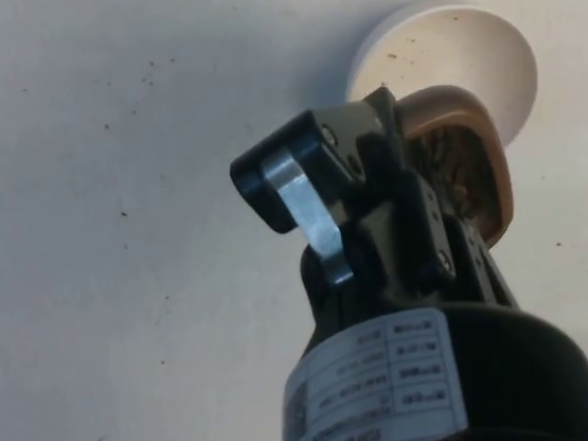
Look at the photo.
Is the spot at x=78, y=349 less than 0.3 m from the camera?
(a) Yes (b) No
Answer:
(b)
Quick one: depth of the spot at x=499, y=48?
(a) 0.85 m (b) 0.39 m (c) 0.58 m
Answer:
(b)
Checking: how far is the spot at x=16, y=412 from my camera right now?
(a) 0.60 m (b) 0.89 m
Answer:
(a)
